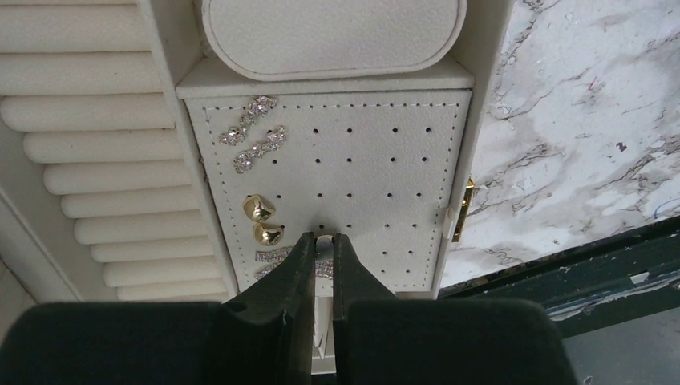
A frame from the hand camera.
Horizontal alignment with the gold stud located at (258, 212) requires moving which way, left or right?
Left
